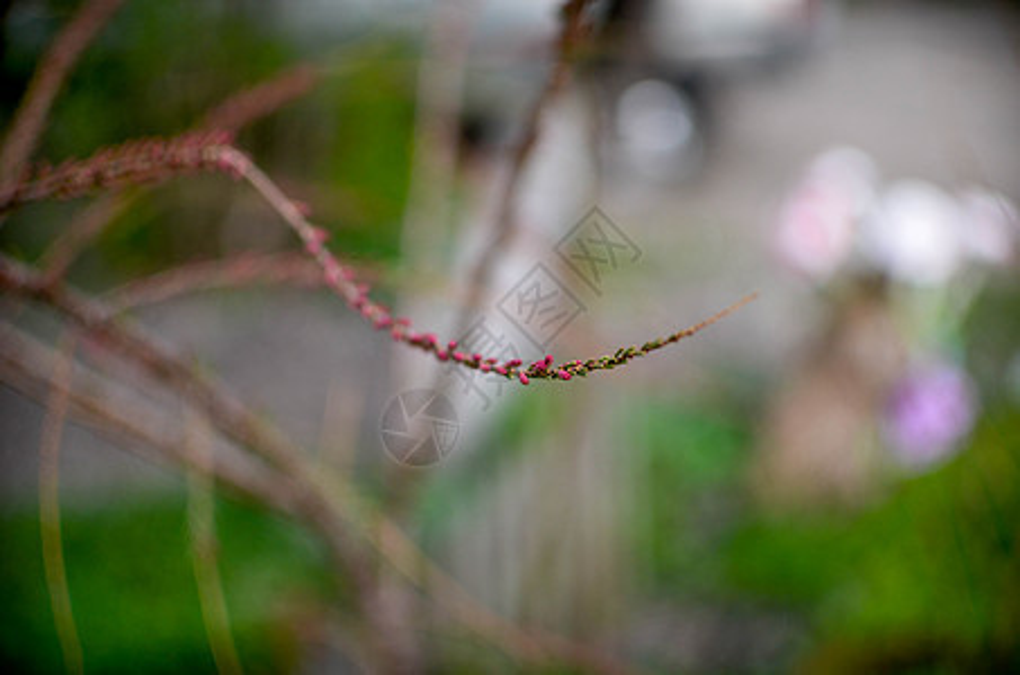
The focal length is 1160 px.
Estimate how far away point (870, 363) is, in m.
0.867
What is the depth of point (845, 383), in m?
0.896
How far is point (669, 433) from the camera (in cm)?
101.6
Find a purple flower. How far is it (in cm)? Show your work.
Location: (928, 415)
Opposite edges: (901, 462), (955, 367)
Apparent size = √((955 − 901)² + (462 − 367)²) = 109 px
Real size ≈ 6.5 cm
Distance = focal length × real size ÷ apparent size = 1160 × 6.5 ÷ 109 = 69.2 cm
